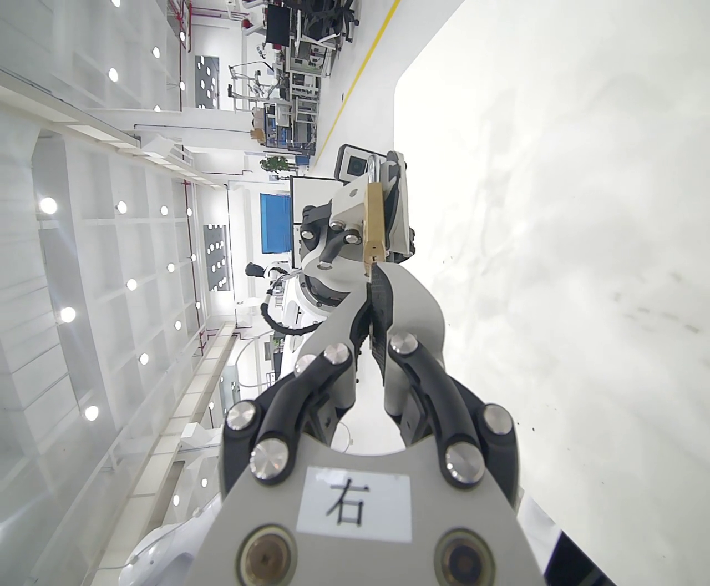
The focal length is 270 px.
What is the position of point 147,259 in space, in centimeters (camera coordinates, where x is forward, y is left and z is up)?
(444.8, 372.9, 27.5)

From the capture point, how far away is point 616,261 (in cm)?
19.1

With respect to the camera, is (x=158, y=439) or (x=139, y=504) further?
(x=158, y=439)

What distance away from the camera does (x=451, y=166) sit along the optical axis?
1.232 ft

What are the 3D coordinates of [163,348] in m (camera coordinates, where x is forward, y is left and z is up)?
(4.817, 3.739, -1.403)

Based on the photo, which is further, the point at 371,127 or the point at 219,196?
the point at 219,196

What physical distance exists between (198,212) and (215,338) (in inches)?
114.08

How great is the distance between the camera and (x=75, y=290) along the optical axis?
296.9cm

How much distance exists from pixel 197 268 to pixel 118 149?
8.987ft

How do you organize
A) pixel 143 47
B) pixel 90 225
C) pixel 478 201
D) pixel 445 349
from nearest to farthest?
pixel 478 201
pixel 445 349
pixel 90 225
pixel 143 47

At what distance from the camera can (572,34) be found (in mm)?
201

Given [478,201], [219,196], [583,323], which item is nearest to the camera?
[583,323]

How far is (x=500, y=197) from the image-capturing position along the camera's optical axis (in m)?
0.30

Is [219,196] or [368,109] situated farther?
[219,196]

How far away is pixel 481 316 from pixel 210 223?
6.50 m

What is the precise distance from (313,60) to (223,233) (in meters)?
3.78

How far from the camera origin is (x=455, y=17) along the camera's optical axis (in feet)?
1.10

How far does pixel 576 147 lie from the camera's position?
213 mm

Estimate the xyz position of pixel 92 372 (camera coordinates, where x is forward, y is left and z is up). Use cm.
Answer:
(316.2, 351.8, -128.3)

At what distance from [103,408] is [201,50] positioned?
260.11 inches

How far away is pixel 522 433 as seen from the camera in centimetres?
28.7

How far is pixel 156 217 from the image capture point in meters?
4.70

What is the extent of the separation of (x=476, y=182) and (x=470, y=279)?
125mm
